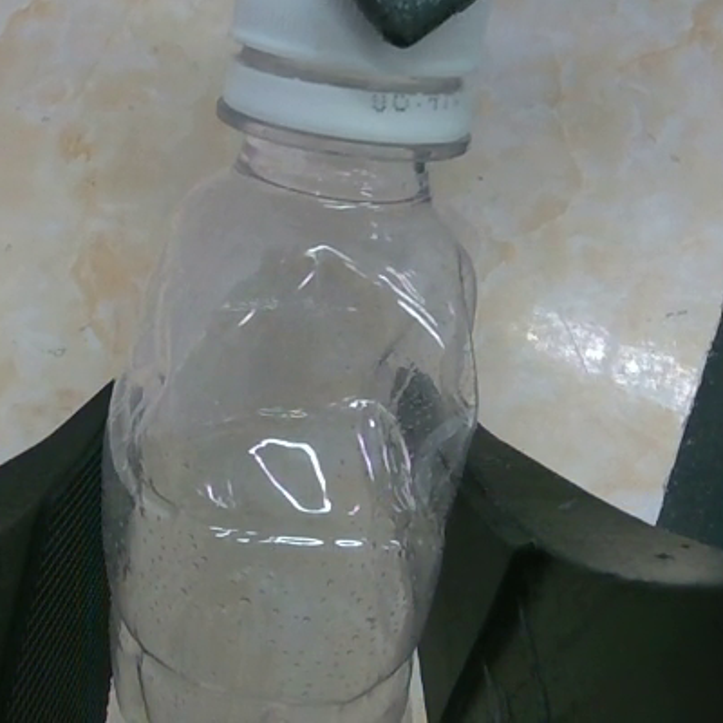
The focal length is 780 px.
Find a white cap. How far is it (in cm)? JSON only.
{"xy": [340, 85], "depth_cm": 8.6}
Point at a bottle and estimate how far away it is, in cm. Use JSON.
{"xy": [293, 407], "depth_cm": 9.2}
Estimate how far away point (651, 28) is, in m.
0.256
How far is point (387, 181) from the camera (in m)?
0.092
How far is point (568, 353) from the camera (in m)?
0.226
